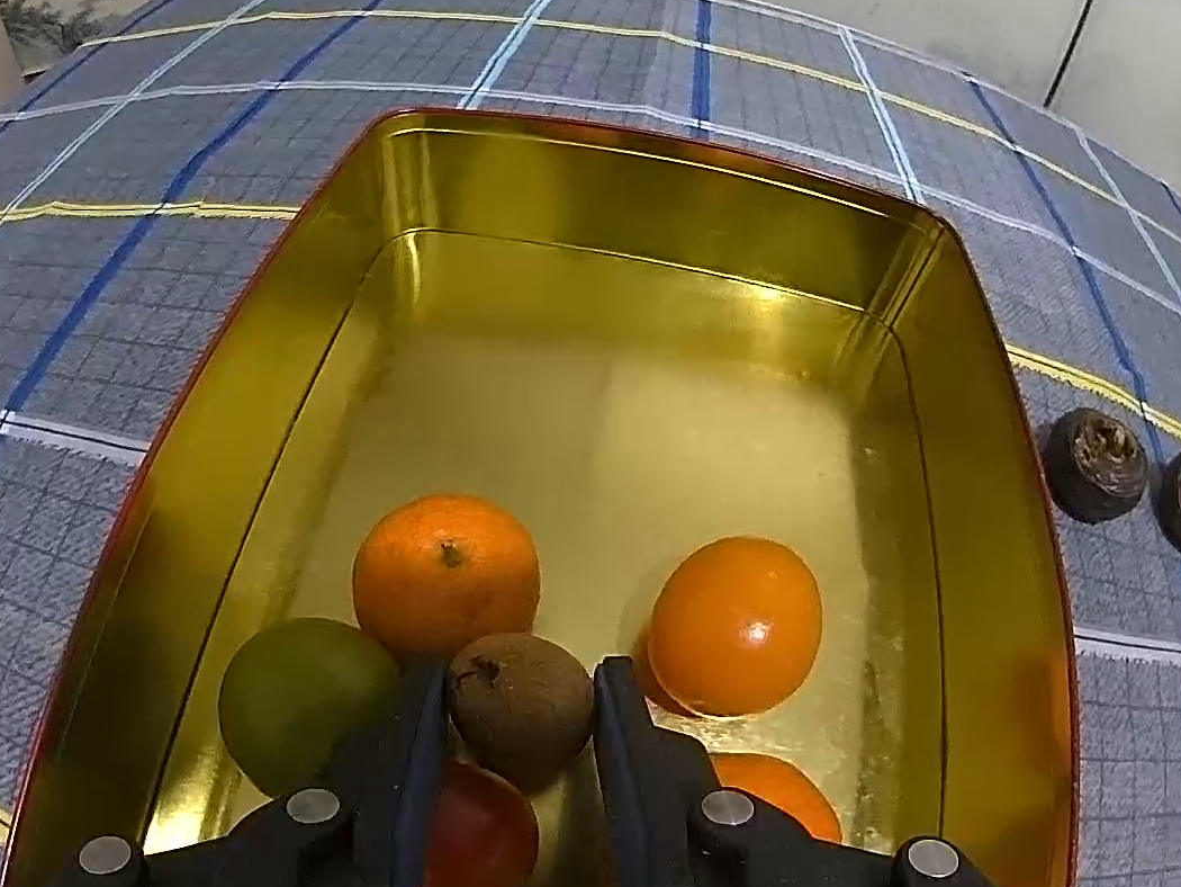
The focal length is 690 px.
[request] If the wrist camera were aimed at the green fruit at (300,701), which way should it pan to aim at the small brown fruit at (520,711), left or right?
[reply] right
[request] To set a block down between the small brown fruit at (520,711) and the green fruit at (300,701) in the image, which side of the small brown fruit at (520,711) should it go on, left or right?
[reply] left
